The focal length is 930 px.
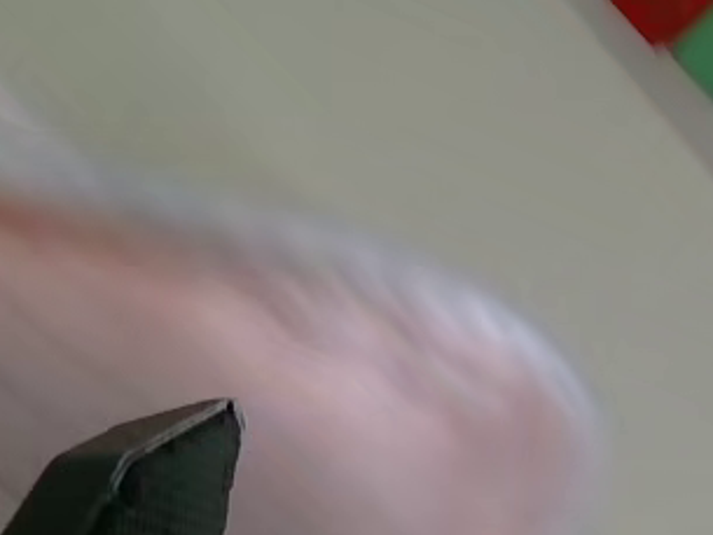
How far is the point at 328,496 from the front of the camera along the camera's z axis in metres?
0.164

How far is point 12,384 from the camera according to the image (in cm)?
14.4

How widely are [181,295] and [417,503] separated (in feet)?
0.193

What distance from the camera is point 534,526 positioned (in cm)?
18.7

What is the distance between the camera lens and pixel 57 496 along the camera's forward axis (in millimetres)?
72

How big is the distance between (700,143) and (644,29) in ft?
0.210

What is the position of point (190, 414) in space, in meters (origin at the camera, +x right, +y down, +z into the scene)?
(-0.016, 0.014, 0.091)

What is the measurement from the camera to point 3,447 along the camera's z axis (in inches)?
5.37

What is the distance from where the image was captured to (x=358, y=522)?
16.4 centimetres

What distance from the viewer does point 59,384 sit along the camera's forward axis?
0.487ft

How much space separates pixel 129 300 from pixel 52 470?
0.305ft

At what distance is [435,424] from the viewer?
0.627 feet

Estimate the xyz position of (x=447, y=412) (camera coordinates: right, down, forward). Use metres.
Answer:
(0.019, 0.031, 0.195)

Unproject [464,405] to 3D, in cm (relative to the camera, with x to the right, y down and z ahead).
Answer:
(2.3, 3.0, 19.9)

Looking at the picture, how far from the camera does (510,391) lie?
209 mm
